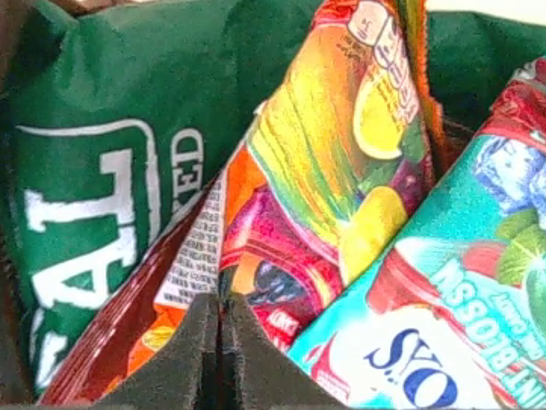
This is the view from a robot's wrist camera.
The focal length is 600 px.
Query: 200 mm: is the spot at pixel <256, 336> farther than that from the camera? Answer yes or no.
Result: no
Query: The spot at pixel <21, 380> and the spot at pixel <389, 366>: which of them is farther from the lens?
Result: The spot at pixel <389, 366> is more distant.
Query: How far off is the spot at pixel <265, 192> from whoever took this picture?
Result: Roughly 165 mm.
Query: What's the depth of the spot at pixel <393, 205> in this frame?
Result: About 195 mm from the camera.
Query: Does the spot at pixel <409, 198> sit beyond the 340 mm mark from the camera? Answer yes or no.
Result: no
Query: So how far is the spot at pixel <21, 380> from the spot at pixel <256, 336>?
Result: They're about 101 mm apart.
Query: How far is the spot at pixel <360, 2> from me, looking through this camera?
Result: Roughly 171 mm.
